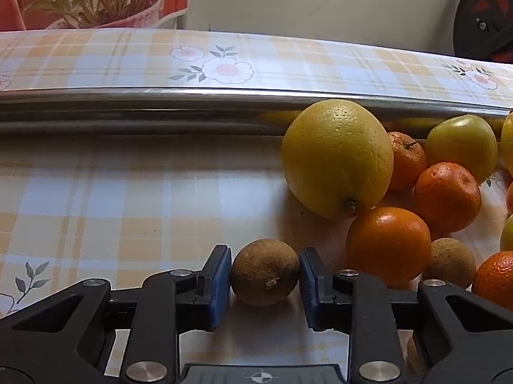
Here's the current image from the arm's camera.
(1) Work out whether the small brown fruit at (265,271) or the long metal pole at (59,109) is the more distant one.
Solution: the long metal pole
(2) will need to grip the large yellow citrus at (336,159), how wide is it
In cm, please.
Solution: 5.4 cm
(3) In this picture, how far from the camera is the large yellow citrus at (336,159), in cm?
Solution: 16.7 cm
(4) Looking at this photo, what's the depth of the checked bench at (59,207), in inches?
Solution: 7.0 in
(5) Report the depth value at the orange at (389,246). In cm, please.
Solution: 15.9 cm
